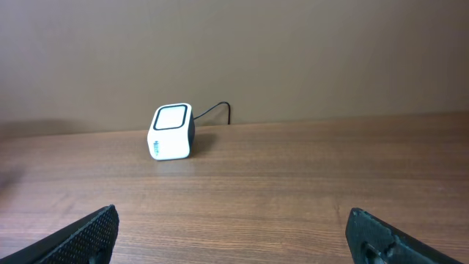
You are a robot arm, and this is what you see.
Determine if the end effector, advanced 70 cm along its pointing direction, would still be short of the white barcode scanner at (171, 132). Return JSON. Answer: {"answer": false}
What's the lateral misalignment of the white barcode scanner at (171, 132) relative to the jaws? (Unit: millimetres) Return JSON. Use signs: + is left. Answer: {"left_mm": 129}
